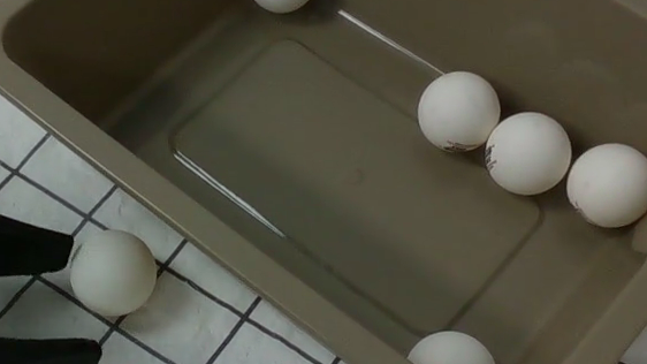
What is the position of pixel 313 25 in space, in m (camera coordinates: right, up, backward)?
(-0.006, 0.087, -0.589)

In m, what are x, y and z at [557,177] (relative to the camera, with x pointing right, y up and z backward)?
(0.113, 0.001, -0.523)

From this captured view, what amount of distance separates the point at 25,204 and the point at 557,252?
0.867 ft

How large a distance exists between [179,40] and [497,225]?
0.645 ft

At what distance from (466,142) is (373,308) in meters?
0.10

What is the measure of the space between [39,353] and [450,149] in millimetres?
238

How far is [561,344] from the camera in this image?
48.8cm

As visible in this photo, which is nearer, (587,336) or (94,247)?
(587,336)

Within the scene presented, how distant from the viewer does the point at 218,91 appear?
560 mm

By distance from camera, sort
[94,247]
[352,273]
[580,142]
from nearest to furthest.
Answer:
[94,247]
[352,273]
[580,142]

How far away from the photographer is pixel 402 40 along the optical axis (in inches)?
22.97

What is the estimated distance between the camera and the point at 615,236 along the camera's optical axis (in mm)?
530

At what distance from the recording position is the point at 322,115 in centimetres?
55.7

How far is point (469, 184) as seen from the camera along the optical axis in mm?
541

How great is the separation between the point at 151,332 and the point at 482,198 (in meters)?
0.18

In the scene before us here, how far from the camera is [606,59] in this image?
0.51 metres

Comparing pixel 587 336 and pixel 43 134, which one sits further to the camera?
pixel 43 134

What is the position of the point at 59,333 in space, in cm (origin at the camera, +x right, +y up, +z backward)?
(-12.3, -7.0, -47.5)

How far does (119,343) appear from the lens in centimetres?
47.4

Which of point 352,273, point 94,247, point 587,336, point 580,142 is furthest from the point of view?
point 580,142

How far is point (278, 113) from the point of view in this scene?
55.5 centimetres

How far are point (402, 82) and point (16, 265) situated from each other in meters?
0.23

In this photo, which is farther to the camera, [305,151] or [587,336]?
[305,151]
